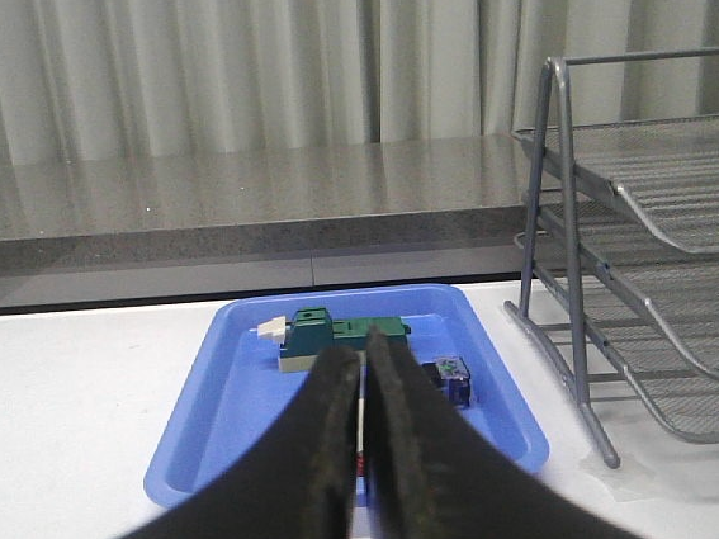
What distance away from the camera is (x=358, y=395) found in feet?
0.35

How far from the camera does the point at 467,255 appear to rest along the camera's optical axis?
0.77m

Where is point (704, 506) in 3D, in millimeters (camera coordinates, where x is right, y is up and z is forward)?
(215, -147, 397)

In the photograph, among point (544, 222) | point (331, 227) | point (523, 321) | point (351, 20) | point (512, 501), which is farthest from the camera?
point (351, 20)

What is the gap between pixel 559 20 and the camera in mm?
1236

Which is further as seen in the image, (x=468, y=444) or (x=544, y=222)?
(x=544, y=222)

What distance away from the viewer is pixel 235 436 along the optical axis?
0.50 m

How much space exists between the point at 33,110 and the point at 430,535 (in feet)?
4.87

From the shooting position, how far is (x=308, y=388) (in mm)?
103

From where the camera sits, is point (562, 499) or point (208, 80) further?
point (208, 80)

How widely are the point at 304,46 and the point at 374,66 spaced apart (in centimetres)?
15.0

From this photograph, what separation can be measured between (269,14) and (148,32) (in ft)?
0.82

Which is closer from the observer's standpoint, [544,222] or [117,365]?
[544,222]

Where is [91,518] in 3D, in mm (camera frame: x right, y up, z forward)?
(-179, -166, 429)

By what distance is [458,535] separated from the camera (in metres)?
0.06

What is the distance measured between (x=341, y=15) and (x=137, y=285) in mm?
741

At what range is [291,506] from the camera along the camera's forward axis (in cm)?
6.9

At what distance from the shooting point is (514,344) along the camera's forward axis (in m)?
0.62

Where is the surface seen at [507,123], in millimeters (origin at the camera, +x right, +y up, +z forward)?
(315, 310, 1308)

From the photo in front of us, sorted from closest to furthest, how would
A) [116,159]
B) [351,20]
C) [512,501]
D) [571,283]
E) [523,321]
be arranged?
[512,501] → [571,283] → [523,321] → [351,20] → [116,159]

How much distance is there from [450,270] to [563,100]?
0.34m

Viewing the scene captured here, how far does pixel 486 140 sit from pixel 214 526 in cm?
124.1

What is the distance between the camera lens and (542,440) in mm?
419
